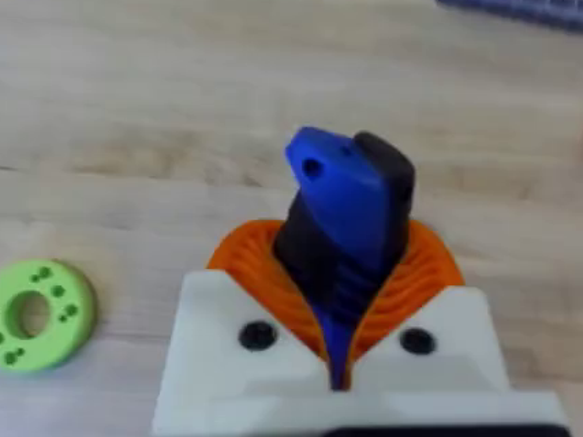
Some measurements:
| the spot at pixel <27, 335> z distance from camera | 43.0 centimetres |
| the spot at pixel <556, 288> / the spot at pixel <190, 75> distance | 37.8 centimetres |
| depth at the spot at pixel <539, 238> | 41.6 centimetres |
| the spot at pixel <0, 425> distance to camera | 41.9 centimetres |
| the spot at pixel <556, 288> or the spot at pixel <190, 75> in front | the spot at pixel <556, 288> |
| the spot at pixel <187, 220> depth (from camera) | 44.5 centimetres |
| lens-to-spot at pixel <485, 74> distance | 45.1 centimetres |
